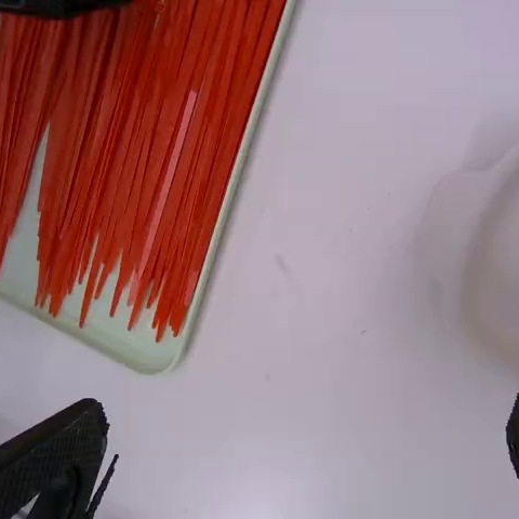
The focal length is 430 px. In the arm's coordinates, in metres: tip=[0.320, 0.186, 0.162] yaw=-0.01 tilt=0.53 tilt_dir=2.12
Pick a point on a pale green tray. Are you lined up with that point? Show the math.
Pale green tray: at (135, 348)
Going straight down, the gripper lands at: (399, 313)
Gap right in the picture ~ -0.209 m
Gap up in the picture ~ -0.032 m
Picture right, in the arm's axes = (cos(yaw), sin(yaw)) = (cos(-0.01), sin(-0.01)) = (1.000, -0.010)
Picture up, in the arm's axes = (-sin(yaw), cos(yaw)) = (0.010, 1.000)
Move = gap right * picture right + gap up * picture up = -0.209 * (1.000, -0.010) + (-0.032) * (0.010, 1.000) = (-0.209, -0.030) m
New position = tip + move = (0.320, 0.186) + (-0.209, -0.030) = (0.111, 0.156) m
Distance to move = sqrt((-0.209)**2 + (-0.030)**2) = 0.211 m
Lined up (within 0.02 m)? 0.211 >= 0.02, so no
